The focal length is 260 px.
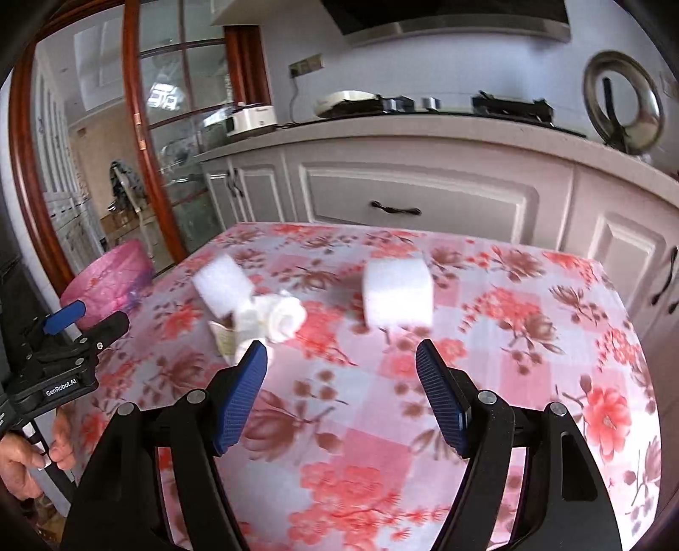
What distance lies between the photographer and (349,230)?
1.566 feet

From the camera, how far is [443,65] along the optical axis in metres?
0.695

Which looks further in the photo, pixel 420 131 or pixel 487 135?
pixel 420 131

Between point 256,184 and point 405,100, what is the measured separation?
23.89 inches

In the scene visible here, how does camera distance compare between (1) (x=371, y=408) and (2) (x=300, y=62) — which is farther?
(2) (x=300, y=62)

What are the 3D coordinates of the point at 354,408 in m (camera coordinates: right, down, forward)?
(0.011, 0.107, 0.199)

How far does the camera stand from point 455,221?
48.7cm

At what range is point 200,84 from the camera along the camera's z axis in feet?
3.511

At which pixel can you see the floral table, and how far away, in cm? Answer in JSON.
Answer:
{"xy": [531, 360], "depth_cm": 19.8}

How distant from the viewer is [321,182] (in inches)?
26.74

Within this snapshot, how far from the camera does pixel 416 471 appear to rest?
14.6 centimetres

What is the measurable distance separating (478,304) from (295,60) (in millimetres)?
1535

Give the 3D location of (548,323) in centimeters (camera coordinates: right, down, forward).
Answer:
(23.8, 4.9, 22.9)

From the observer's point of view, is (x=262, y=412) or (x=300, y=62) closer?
(x=262, y=412)

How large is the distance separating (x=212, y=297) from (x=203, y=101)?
158.5cm

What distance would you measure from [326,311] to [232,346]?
0.119 metres

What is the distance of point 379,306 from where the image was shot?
0.247 meters

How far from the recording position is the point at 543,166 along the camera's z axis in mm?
305
